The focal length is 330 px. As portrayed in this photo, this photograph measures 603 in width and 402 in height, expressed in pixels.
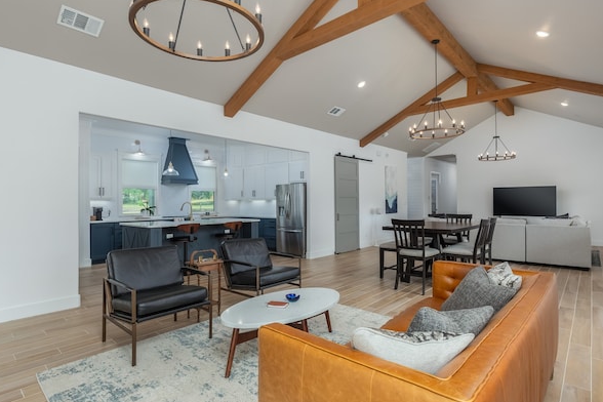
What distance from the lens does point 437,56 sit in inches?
239

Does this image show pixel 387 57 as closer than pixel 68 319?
No

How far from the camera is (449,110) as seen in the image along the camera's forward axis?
8430 millimetres

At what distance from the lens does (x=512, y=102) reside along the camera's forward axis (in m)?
9.07

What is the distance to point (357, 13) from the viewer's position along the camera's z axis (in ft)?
11.9

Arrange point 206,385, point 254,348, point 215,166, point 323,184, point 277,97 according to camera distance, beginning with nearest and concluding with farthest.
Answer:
point 206,385
point 254,348
point 277,97
point 323,184
point 215,166

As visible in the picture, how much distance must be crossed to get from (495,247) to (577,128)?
4.86m

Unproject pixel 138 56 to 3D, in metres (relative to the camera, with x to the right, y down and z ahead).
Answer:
(-1.96, -1.74, 3.97)

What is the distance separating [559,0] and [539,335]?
3661mm

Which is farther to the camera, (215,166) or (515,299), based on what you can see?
(215,166)

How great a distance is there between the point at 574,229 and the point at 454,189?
8.50 metres

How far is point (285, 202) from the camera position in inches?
289

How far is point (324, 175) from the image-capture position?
7.35 metres

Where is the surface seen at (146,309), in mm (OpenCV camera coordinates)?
(-1203, 838, 2544)

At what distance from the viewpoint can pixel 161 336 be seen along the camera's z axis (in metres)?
2.96

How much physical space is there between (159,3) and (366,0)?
2203mm

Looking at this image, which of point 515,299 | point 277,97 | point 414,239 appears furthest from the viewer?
point 277,97

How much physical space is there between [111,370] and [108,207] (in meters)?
5.91

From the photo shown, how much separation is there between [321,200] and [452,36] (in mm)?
3844

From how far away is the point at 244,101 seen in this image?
5.10 metres

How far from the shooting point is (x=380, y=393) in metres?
0.95

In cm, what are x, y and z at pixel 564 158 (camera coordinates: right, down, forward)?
(699, -113, 885)
